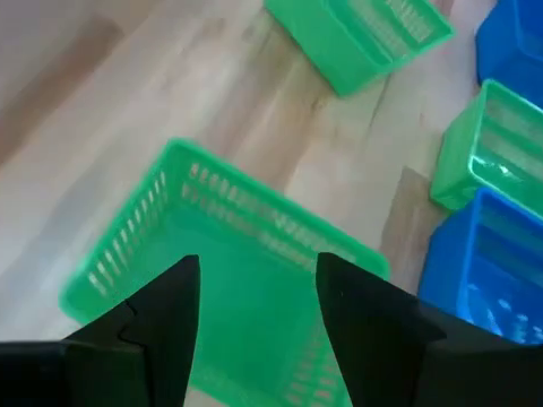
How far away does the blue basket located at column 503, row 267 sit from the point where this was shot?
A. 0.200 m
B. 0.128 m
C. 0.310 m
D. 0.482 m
C.
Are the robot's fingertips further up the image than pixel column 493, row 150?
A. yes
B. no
B.
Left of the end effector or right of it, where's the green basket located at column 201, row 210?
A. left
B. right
A.
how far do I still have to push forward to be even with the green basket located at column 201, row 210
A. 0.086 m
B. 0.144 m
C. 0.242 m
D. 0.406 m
B.
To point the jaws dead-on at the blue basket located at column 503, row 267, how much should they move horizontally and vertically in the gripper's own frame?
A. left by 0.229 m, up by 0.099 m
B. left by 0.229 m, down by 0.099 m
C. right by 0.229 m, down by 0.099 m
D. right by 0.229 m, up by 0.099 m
C.
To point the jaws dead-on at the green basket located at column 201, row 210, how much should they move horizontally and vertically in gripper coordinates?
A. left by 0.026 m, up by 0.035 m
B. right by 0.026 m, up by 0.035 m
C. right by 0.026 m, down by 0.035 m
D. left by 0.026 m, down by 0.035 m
D.
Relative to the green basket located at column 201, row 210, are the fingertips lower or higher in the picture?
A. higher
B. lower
B.
